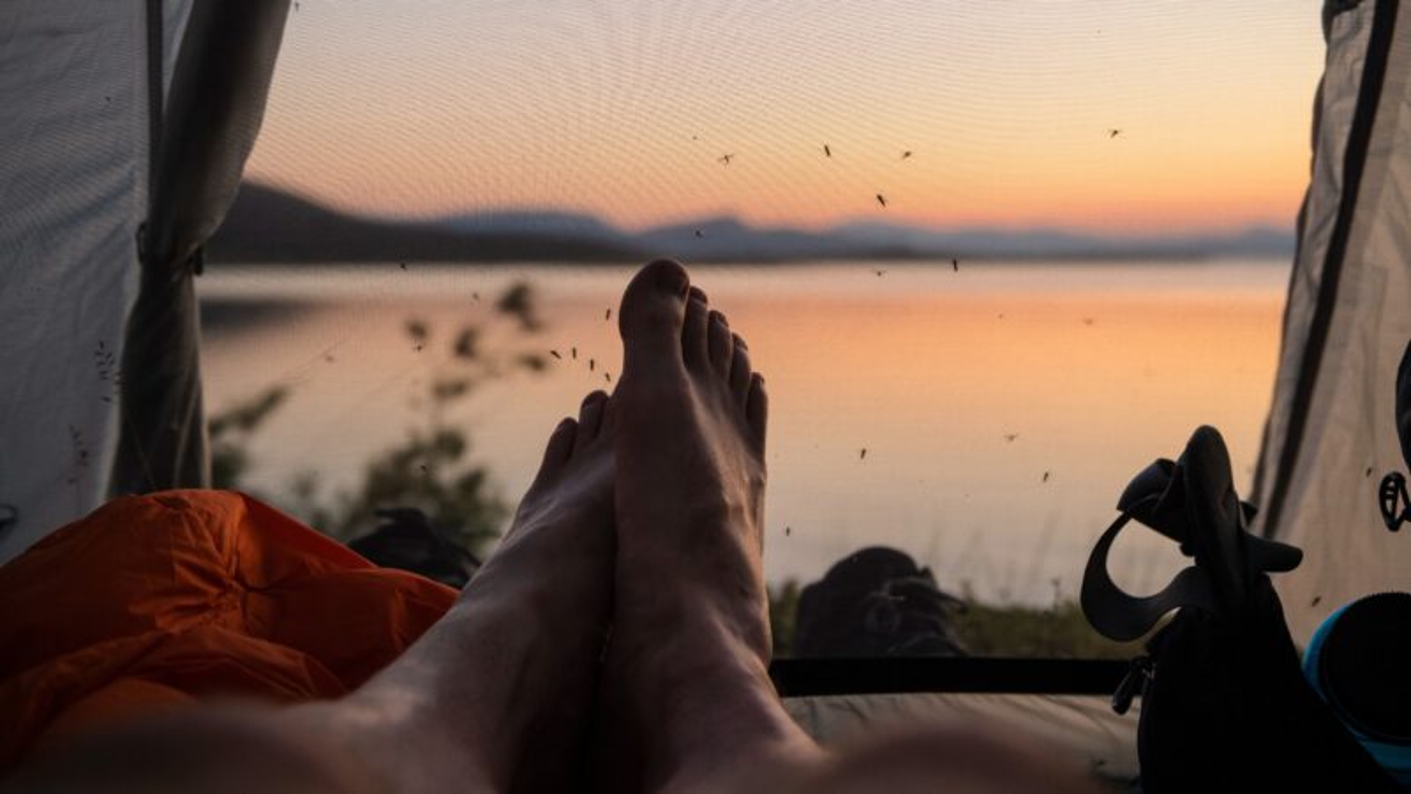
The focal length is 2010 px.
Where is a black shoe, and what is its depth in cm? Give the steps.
Pixel: (877, 609)
Edges: (799, 609), (960, 607)
Size in pixels = √((960 − 799)² + (609 − 607)²) = 161 px
True size ≈ 20.0 cm
Depth = focal length × true size / size in pixels = 2010 × 20.0 / 161 = 249.7 cm
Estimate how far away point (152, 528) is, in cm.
209.3
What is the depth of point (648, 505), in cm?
219.5
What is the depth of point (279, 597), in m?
2.15
